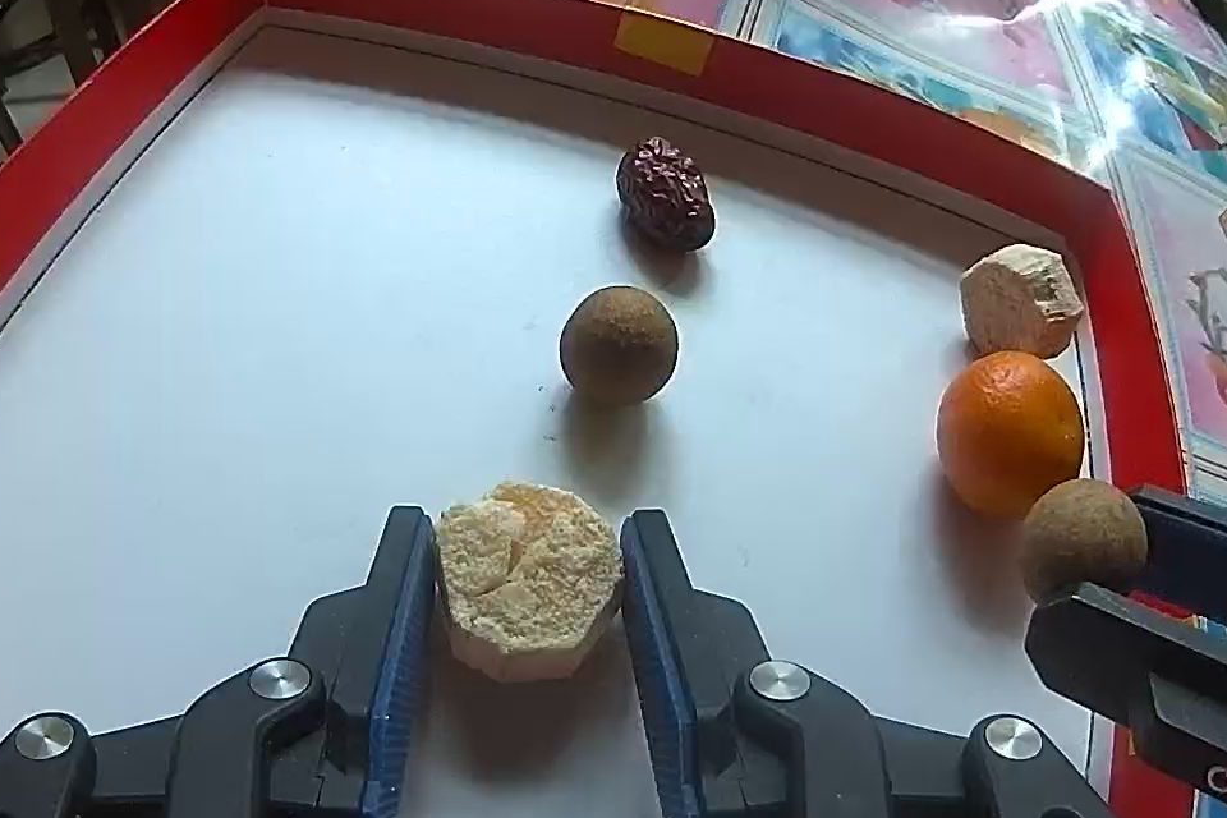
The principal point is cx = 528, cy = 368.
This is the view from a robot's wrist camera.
Query: Estimate where the pale crumbly chunk is relative to the camera in 3D, returning x, y, z in inches with axes x right, y down, z forward.
Result: [0.0, 1.3, 4.3]
Query: x, y, z in inches of the wrinkled date relative to the camera (x right, y down, z forward)?
Result: [1.2, -1.3, 6.6]
